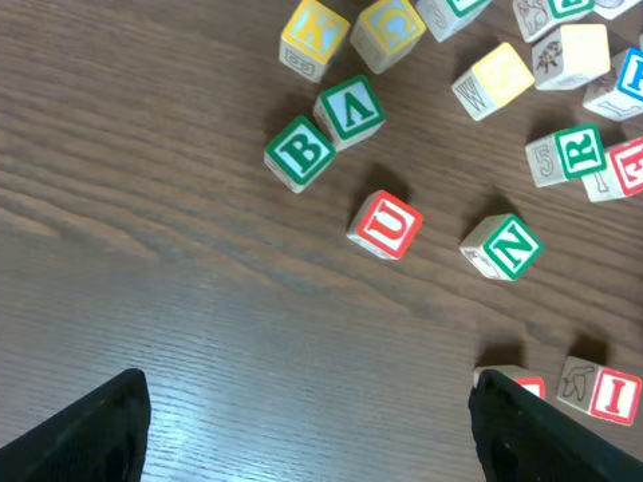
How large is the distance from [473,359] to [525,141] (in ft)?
0.49

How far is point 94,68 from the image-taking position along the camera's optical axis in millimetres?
258

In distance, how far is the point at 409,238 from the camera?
0.25m

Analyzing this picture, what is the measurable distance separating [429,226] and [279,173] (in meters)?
0.10

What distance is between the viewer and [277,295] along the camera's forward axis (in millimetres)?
270

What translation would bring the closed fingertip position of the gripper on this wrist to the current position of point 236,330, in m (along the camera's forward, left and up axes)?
(0.170, 0.048, -0.021)

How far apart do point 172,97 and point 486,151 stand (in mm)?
205

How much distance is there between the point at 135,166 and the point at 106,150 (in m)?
0.02

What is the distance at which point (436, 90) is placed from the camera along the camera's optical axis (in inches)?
11.33

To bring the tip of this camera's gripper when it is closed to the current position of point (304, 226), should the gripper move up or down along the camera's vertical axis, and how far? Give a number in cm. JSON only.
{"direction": "up", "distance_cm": 4.3}

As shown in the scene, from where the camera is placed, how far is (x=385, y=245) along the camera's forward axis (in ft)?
0.82

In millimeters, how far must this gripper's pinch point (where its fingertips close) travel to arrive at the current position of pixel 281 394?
185

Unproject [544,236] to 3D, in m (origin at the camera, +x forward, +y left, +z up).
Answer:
(0.295, -0.149, 0.003)

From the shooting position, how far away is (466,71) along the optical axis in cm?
26.6

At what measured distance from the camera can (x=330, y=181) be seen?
0.28 m

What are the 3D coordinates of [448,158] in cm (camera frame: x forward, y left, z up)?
(28.8, -8.3, 5.4)

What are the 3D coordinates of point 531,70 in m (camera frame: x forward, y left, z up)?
(0.298, -0.142, 0.116)

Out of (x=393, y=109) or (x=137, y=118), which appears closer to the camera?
(x=137, y=118)

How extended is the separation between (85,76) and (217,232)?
124 mm

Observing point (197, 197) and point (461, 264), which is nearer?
point (197, 197)

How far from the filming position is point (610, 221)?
0.993 ft

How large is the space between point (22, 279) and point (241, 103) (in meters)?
0.17

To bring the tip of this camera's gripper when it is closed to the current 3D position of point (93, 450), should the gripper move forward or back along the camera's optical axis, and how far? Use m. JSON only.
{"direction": "back", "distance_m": 0.022}

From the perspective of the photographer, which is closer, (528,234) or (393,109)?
(528,234)

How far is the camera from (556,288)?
0.30 m
